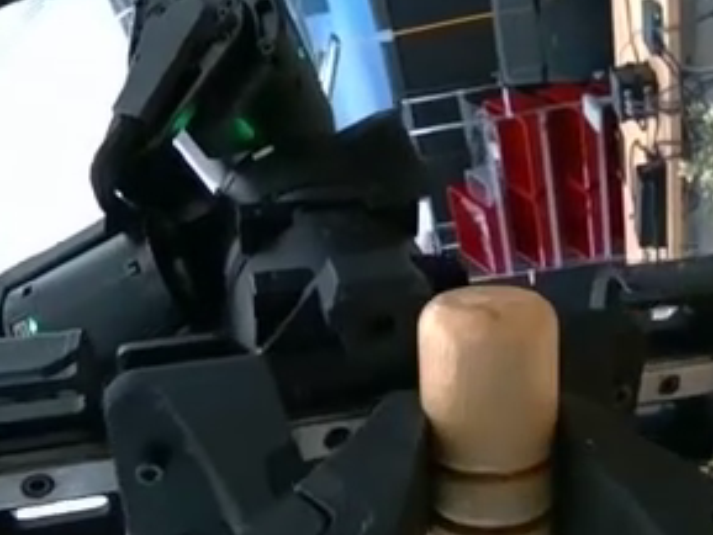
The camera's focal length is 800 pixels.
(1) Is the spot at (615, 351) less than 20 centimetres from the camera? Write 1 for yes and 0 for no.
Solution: 1
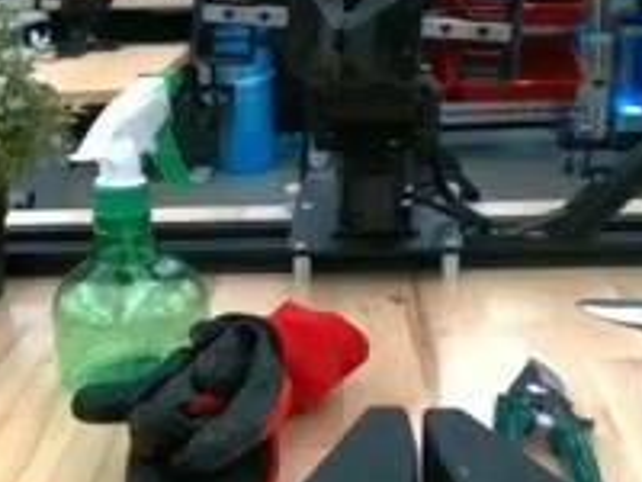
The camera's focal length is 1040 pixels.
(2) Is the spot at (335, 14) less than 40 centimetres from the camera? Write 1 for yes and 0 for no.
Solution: 0
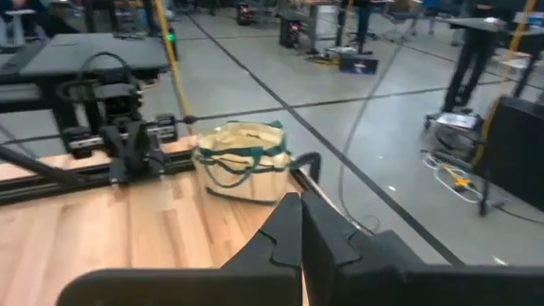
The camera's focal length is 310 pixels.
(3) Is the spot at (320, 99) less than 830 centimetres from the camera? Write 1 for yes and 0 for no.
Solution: 1
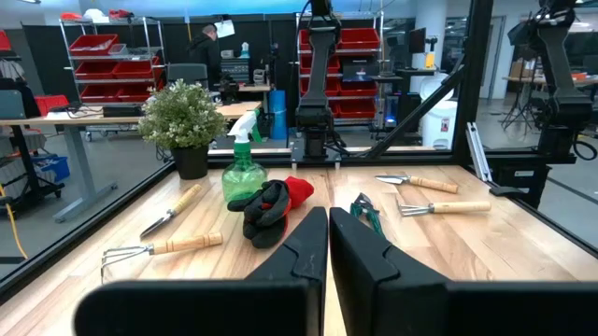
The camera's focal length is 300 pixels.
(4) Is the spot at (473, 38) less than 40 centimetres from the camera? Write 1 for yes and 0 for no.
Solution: 0
